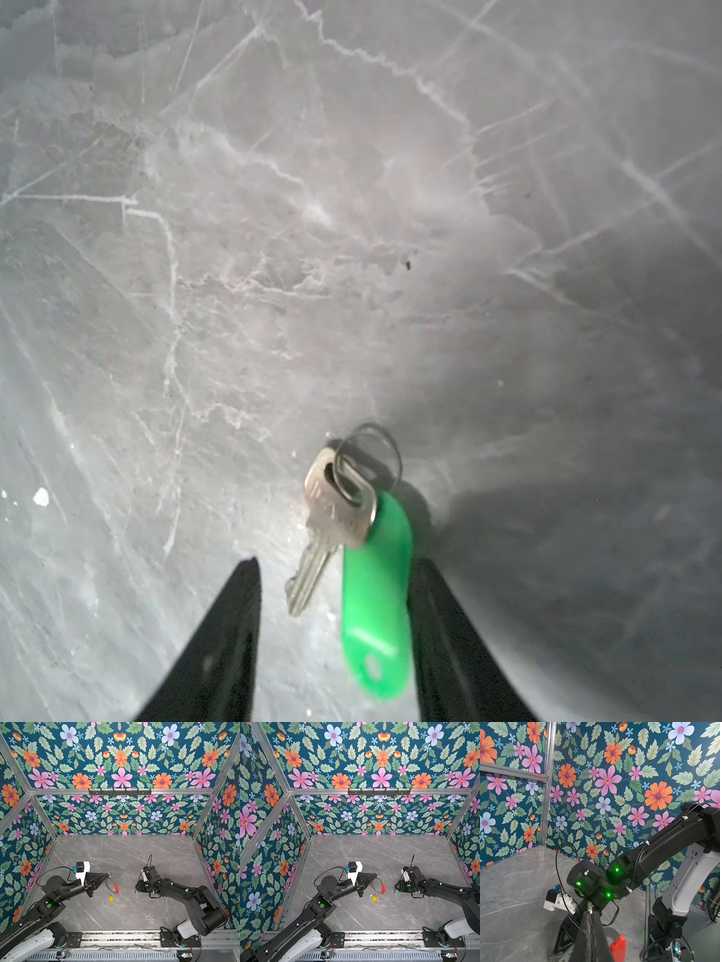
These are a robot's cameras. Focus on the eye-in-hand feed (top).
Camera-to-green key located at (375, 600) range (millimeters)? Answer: Approx. 104mm.
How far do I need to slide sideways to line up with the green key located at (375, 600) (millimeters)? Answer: Right: 12mm.
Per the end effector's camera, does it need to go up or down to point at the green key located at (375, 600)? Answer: Down.
